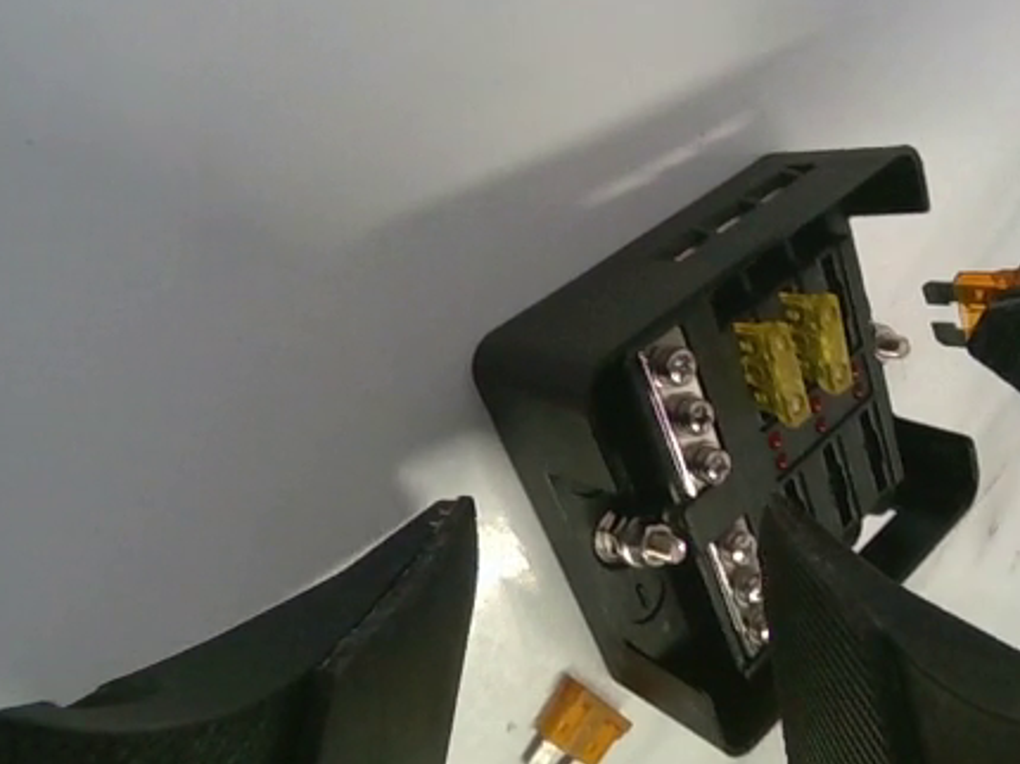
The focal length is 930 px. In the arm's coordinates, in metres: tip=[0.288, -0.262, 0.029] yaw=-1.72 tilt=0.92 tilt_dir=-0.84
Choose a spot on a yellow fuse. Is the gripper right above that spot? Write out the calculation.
Yellow fuse: pixel (772, 368)
Where the gripper would land: (535, 491)
Error right in the image ≈ 0.034 m
Error up in the image ≈ 0.020 m
Image right, in the arm's axes = (cos(yaw), sin(yaw)) = (cos(-1.72), sin(-1.72)) = (-0.149, -0.989)
Image up, in the arm's axes = (-sin(yaw), cos(yaw)) = (0.989, -0.149)
Move = error right × image right + error up × image up = 0.034 × (-0.149, -0.989) + 0.020 × (0.989, -0.149) = (0.015, -0.037) m
New position = tip + move = (0.288, -0.262) + (0.015, -0.037) = (0.303, -0.299) m
Length of the move = √(0.015² + (-0.037)²) = 0.040 m
Lined up (within 0.02 m)? 0.040 ≥ 0.02, so no
